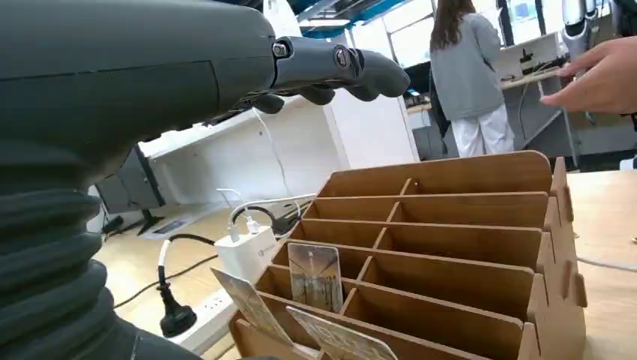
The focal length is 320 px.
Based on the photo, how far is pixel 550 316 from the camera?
0.163 m

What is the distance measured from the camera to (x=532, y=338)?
141 mm

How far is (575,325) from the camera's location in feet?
0.651

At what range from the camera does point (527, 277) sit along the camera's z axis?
160mm

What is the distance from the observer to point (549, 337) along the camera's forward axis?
160mm

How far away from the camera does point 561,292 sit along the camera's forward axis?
0.179 m

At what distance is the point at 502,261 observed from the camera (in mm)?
190

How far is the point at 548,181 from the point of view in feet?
0.659

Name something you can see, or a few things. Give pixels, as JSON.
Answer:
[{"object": "rack", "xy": [450, 247]}]
